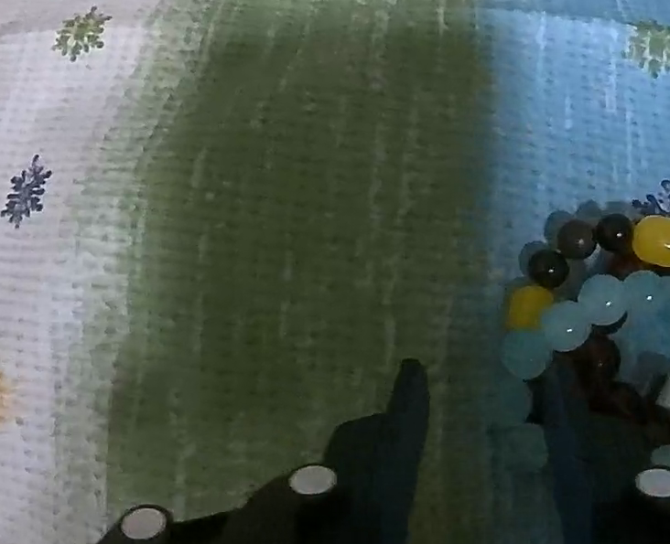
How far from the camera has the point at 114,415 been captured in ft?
0.436

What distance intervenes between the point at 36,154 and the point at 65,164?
1.4 centimetres

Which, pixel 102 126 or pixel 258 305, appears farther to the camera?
pixel 102 126

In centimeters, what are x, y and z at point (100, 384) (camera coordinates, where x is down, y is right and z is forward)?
(2.9, -6.2, 13.6)

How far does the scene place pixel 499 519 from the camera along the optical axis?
0.118 meters

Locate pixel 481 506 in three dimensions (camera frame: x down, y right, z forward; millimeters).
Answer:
(55, 31, 119)

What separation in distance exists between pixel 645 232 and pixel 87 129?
160mm

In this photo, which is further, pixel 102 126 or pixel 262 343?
pixel 102 126

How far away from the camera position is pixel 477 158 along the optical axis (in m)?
0.142

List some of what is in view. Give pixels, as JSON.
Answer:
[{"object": "pale blue bead bracelet", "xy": [644, 347]}]

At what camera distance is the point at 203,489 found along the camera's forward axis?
126mm

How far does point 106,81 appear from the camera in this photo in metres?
0.163

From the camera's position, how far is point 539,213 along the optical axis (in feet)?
0.447

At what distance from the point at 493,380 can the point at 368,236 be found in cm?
4.6

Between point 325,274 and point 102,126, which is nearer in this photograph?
point 325,274

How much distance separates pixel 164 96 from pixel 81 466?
10.5cm

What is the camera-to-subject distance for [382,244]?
13.8cm

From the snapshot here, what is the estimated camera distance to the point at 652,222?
118 mm
